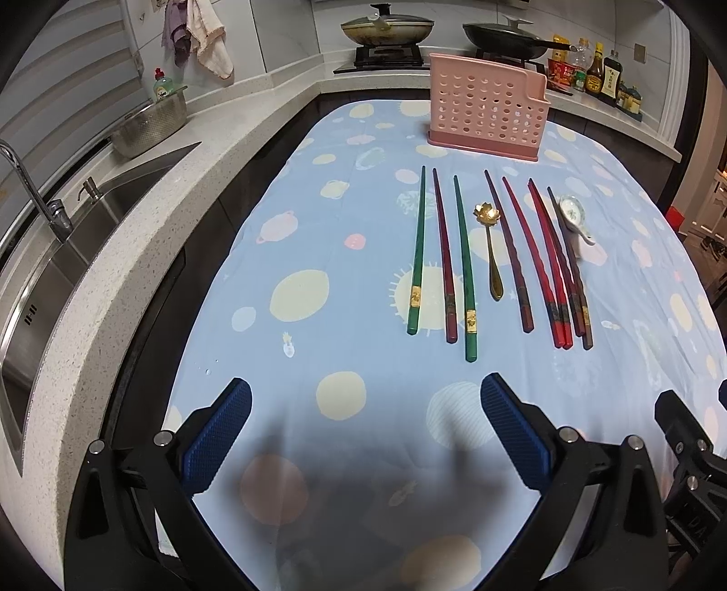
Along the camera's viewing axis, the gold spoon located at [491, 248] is 9.5 inches out.
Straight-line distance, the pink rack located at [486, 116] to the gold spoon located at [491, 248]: 9.1 inches.
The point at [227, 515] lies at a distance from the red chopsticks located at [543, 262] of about 13.1 inches.
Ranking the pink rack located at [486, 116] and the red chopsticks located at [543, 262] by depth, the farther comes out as the pink rack.
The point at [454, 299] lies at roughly 8.2 inches from the camera.
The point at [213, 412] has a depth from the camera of 3.2 inches.
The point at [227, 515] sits 4.9 inches from the camera.
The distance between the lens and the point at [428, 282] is 8.8 inches.
